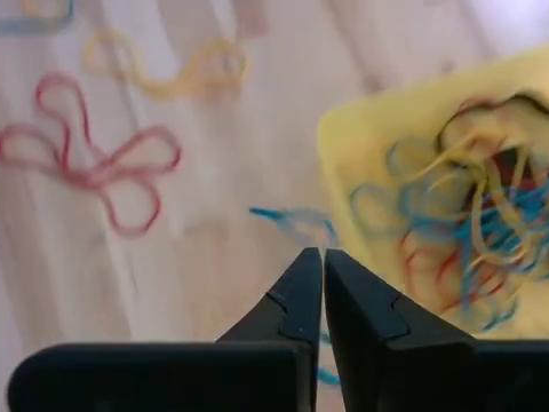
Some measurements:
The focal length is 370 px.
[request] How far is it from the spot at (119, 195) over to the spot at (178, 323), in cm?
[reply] Approximately 10.6 centimetres
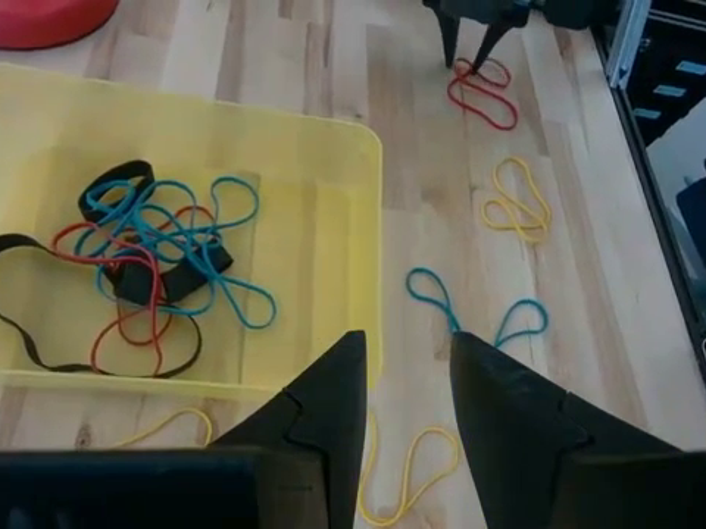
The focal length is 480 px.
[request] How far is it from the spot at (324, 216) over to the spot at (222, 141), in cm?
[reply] Approximately 9.1 centimetres
